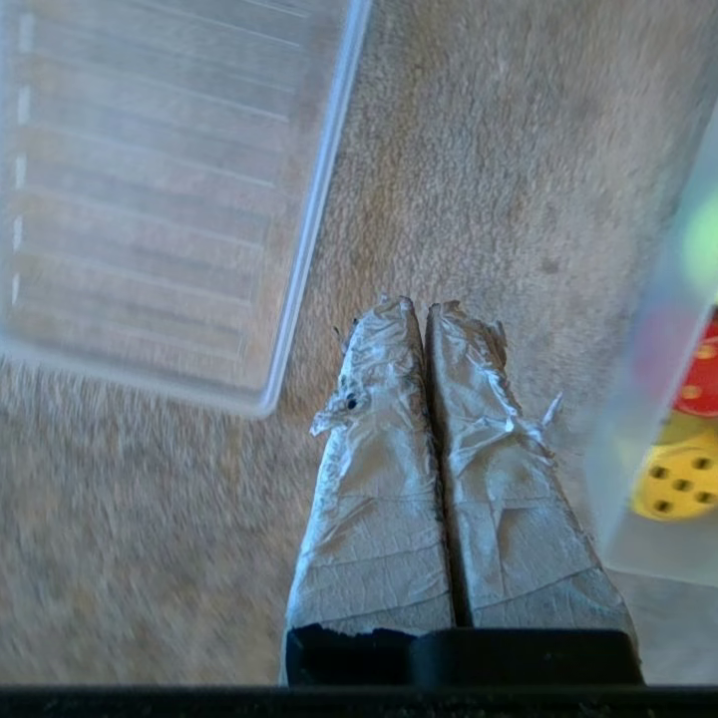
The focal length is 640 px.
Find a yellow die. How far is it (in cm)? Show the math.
Pixel: (684, 482)
Edge pixels: (670, 521), (707, 423)
Apparent span = sqrt((707 - 670)**2 + (521 - 423)**2) = 105 px
True span ~ 5.6 cm
Depth = focal length * true span / apparent span = 640 * 5.6 / 105 = 34.1 cm
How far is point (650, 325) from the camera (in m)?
0.329
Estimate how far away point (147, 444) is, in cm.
39.4
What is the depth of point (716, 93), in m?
0.307
